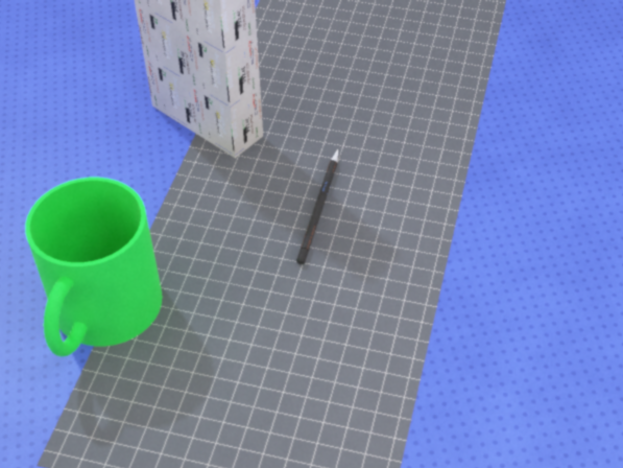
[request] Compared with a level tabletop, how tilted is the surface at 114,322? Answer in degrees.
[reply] 90
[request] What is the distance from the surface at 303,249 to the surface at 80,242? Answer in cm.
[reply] 16.5
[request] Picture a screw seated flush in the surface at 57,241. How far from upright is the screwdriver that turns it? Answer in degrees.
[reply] 90
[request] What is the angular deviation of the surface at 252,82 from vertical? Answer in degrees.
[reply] 0
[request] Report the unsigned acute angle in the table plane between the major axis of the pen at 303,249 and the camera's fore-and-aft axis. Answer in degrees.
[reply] 15
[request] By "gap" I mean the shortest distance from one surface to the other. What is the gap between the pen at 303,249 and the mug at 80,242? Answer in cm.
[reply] 10.3
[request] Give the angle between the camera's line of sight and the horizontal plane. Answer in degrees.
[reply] 49
